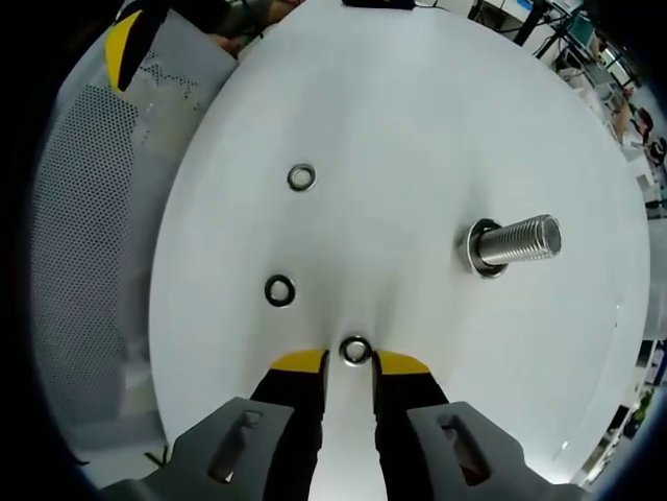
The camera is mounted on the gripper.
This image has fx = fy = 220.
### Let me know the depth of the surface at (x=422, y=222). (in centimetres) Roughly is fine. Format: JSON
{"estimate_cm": 13}

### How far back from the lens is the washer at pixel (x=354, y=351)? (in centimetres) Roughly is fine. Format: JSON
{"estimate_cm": 12}

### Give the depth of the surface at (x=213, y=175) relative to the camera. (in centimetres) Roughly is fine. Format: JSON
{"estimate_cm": 13}

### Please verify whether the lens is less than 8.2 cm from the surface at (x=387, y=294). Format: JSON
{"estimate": false}

